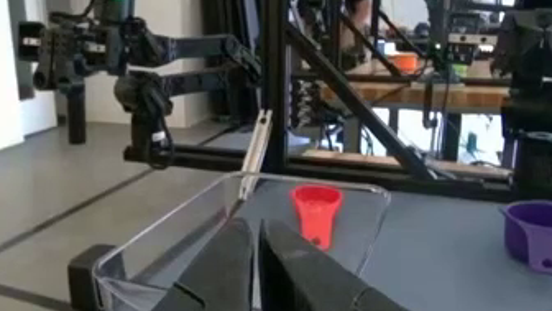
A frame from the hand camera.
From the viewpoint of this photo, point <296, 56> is 89 cm away.
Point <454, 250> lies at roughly 61 cm from the camera.
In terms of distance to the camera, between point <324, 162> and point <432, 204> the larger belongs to point <324, 162>.
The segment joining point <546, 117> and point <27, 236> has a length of 235 cm.
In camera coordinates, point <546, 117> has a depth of 69 cm.
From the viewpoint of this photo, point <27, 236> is 243 cm away.
